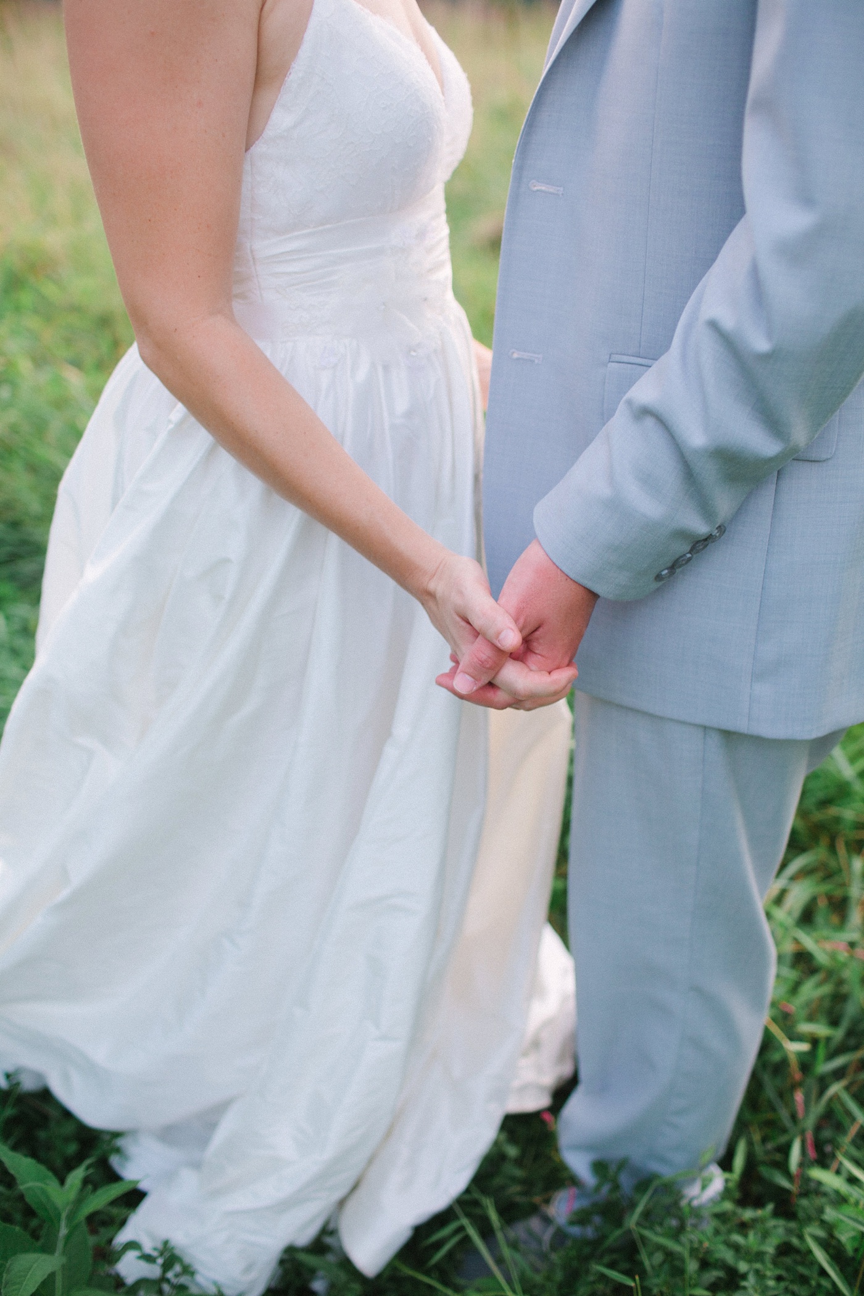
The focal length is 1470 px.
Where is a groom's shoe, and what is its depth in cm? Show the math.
Pixel: (565, 1232)
Edges: (464, 1260), (723, 1174)
Size in the image = √((723 − 464)² + (1260 − 1174)²) = 273 px
True size ≈ 26.0 cm
Distance from the camera = focal length × true size / size in the image = 1470 × 26.0 / 273 = 140.0 cm
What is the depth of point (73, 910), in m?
1.332
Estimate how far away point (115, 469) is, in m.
1.308
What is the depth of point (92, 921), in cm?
134.6
